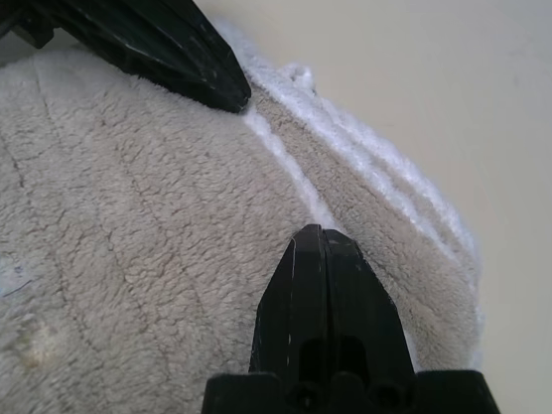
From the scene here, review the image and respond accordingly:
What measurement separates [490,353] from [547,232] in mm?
64

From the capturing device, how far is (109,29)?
14.5 cm

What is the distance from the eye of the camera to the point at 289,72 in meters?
0.17

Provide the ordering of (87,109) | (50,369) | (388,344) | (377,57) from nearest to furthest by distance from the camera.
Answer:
(388,344), (50,369), (87,109), (377,57)

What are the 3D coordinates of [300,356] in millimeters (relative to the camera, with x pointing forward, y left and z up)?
(74, -5, -28)

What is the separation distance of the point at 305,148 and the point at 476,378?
10.0 centimetres

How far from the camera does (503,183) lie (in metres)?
0.17

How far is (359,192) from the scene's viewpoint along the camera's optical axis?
5.41 inches

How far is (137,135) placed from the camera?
0.467ft

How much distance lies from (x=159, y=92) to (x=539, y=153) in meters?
0.17

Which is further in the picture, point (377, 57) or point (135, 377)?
point (377, 57)

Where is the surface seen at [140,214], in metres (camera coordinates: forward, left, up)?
(0.128, 0.044, -0.003)

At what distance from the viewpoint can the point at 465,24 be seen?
234mm

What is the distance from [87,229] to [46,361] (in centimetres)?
4.0

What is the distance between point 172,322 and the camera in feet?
0.38

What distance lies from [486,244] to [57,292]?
149mm

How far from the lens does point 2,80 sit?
151 millimetres

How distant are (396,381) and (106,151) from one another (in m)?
0.12

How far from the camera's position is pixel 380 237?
0.426ft

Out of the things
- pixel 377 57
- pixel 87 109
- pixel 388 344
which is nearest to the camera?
pixel 388 344

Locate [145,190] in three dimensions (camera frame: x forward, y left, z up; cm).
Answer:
(13.2, 4.4, 0.6)

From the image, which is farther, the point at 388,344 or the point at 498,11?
the point at 498,11
